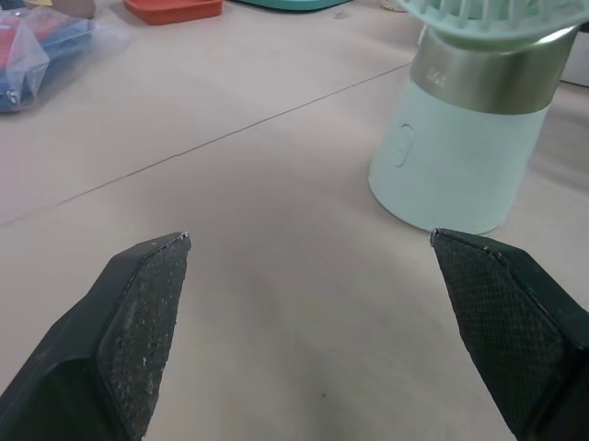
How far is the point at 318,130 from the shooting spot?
0.893 ft

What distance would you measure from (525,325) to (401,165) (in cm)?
13.3

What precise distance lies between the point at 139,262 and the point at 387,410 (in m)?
0.100

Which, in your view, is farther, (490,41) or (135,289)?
(490,41)

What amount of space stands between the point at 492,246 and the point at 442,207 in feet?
0.361

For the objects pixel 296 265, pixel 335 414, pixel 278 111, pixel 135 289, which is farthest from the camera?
pixel 278 111

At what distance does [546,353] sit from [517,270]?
0.016 m

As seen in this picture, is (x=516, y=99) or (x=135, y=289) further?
(x=516, y=99)

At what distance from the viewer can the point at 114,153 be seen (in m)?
0.247

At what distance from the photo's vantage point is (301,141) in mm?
259

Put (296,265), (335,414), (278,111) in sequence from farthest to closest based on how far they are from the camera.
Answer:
1. (278,111)
2. (296,265)
3. (335,414)

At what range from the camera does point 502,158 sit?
168mm

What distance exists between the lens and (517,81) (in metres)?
0.145

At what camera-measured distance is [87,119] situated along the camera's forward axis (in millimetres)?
279

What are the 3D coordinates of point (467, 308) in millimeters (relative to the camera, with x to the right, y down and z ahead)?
(41, 21, 85)

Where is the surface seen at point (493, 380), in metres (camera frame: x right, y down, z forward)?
(0.041, 0.034, 0.075)

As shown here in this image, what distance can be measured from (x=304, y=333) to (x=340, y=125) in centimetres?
18.1

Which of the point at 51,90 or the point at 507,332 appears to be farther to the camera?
the point at 51,90

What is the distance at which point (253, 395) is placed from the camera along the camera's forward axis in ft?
0.418

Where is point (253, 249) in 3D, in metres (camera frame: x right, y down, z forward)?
(-0.021, 0.015, 0.181)

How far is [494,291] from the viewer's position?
74 millimetres

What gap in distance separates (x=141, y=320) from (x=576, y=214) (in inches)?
9.26

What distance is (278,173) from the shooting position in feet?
0.757
